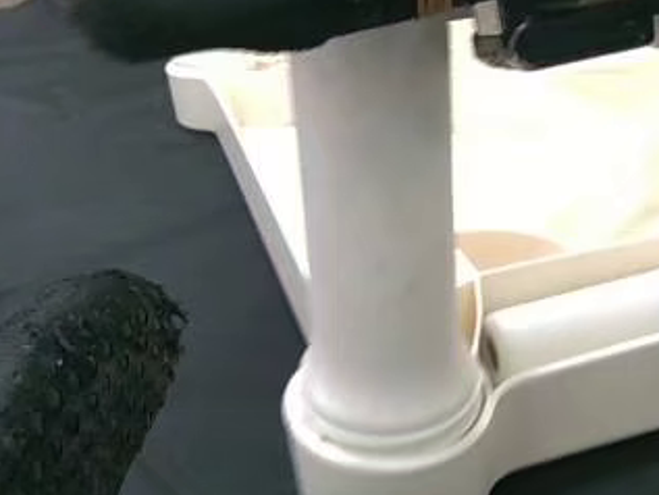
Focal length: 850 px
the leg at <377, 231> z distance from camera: 17.6 centimeters
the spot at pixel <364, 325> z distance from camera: 18.8 centimeters
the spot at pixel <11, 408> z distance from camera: 6.8 centimeters
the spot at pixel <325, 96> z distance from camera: 16.4 centimeters
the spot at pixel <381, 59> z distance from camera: 15.6 centimeters
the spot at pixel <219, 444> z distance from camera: 24.7 centimeters
